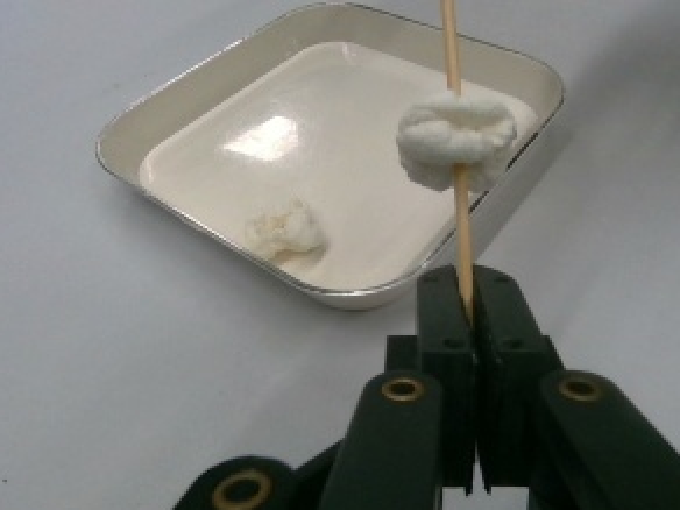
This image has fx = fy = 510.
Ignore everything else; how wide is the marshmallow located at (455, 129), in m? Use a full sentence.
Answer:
A gripper closing on the marshmallow located at (455, 129) needs an opening of about 0.022 m.
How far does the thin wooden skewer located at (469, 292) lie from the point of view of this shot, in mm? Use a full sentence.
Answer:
The camera is separated from the thin wooden skewer located at (469, 292) by 92 mm.
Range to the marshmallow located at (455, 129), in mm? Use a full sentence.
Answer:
Seen from the camera, the marshmallow located at (455, 129) lies at a depth of 98 mm.
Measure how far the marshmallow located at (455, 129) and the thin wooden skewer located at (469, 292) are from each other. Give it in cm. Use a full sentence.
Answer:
The distance from the marshmallow located at (455, 129) to the thin wooden skewer located at (469, 292) is 3.2 cm.
